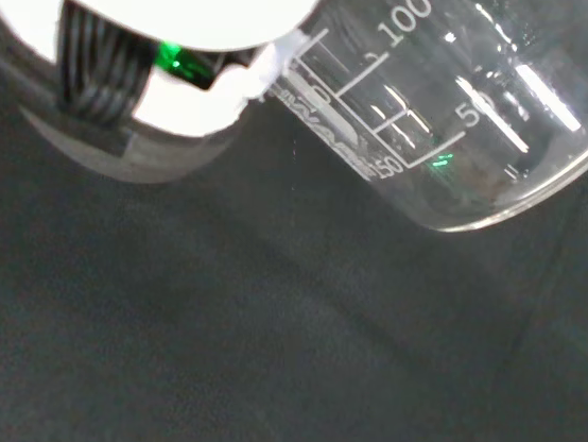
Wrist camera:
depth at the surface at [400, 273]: 30.8 cm
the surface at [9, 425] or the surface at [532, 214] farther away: the surface at [532, 214]
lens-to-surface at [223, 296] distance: 27.0 cm
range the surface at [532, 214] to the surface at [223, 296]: 17.7 cm
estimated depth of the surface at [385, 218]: 30.5 cm
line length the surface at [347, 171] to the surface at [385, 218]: 3.0 cm
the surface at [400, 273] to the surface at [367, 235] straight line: 2.6 cm
